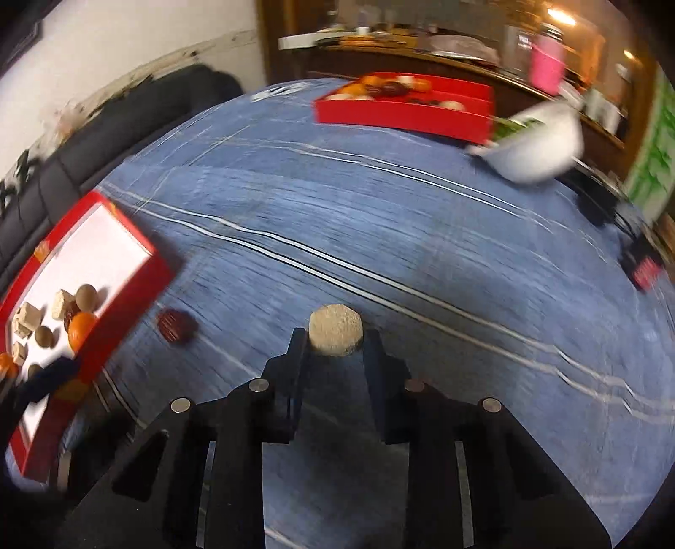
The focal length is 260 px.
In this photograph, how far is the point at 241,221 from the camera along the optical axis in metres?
0.19

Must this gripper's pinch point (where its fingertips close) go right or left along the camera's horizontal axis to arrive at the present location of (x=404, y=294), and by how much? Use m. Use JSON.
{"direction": "right", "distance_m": 0.040}

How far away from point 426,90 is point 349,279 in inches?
16.74

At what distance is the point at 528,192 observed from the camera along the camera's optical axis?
8.39 inches

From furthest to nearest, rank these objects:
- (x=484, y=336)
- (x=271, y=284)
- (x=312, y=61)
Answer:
(x=312, y=61)
(x=271, y=284)
(x=484, y=336)

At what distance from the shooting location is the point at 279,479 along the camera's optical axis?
0.09m

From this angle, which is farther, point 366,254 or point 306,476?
point 366,254

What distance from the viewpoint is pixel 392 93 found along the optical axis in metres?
0.35

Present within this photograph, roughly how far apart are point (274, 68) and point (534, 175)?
134.0 cm

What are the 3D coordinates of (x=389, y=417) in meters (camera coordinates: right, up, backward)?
(0.016, -0.042, -0.067)

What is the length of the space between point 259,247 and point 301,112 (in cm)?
28.4

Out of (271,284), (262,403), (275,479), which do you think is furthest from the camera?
(271,284)

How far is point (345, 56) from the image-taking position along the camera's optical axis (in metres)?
0.62

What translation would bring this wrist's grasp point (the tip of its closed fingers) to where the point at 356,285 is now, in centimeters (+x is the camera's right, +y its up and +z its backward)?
(1.2, 3.1, -2.5)

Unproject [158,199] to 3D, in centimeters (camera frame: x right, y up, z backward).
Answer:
(-19.5, 8.4, -23.2)

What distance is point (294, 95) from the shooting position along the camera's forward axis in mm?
397

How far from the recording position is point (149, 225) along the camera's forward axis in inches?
8.18

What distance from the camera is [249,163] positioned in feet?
0.83

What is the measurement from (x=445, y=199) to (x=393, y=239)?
7.4cm

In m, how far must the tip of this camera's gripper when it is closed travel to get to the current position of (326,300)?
0.03

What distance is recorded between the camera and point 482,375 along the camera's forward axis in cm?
11.6

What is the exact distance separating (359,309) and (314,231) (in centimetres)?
6.9

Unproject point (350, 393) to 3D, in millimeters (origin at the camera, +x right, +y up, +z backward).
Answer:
(8, -58, -117)

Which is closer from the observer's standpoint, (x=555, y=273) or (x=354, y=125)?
(x=555, y=273)

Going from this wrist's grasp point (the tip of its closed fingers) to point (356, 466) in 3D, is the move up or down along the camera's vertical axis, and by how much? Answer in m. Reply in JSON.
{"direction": "down", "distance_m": 0.051}

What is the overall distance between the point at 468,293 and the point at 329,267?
0.293 ft

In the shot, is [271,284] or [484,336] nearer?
[484,336]
